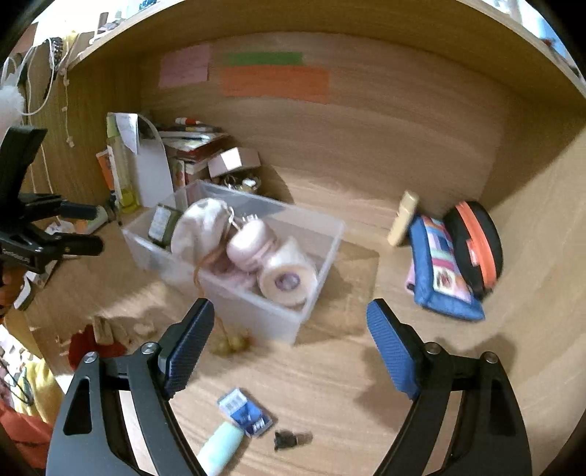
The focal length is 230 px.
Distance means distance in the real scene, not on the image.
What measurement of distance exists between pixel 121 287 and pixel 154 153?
0.235m

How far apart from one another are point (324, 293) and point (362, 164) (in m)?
0.228

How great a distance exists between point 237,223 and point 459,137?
37.0 cm

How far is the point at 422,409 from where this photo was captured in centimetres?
4.1

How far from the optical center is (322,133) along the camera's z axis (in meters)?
0.352

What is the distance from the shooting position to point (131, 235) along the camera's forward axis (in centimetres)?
23.7

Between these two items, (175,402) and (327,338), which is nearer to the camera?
(175,402)

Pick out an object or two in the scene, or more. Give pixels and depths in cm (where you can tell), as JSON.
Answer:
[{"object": "small black clip", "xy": [285, 439]}, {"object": "mint tube", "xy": [221, 449]}, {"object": "pink jar", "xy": [248, 242], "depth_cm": 24.3}, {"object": "black-and-orange round case", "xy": [476, 245], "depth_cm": 21.8}, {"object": "blue-white packet", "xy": [245, 412], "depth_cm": 16.3}, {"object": "white file holder", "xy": [153, 176], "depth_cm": 36.2}]

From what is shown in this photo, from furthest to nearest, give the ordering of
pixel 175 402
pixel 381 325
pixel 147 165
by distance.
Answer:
1. pixel 147 165
2. pixel 175 402
3. pixel 381 325

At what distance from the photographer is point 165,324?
0.232m

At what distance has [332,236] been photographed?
0.309 m

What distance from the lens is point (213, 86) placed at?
0.347m

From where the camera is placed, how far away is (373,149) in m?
0.338

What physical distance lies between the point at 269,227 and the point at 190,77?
1.257 ft

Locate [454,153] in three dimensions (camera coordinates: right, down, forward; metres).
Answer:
(0.276, -0.149, 0.282)

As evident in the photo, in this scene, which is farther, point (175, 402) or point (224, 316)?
point (224, 316)

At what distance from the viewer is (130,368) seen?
0.053 meters

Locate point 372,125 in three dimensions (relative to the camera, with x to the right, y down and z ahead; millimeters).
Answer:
(135, -191, 315)
